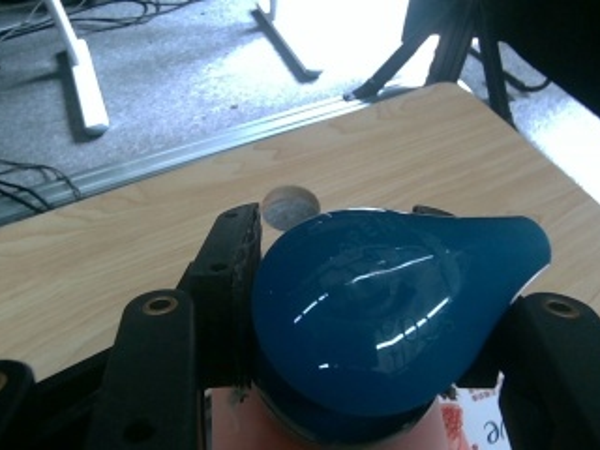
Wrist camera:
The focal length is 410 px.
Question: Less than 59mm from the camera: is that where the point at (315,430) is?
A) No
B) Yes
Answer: A)

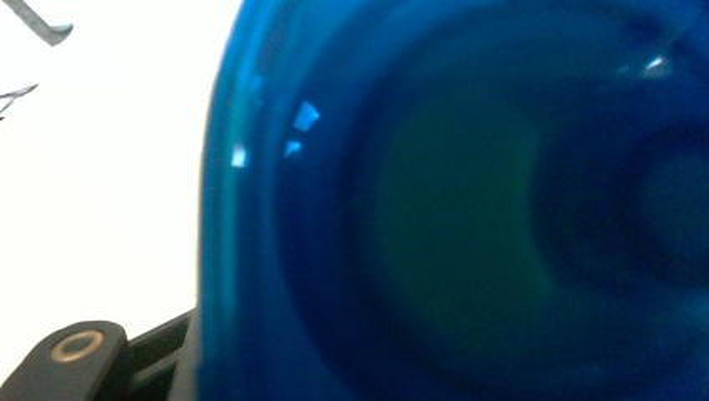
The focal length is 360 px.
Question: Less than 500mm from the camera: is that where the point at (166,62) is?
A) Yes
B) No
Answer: A)

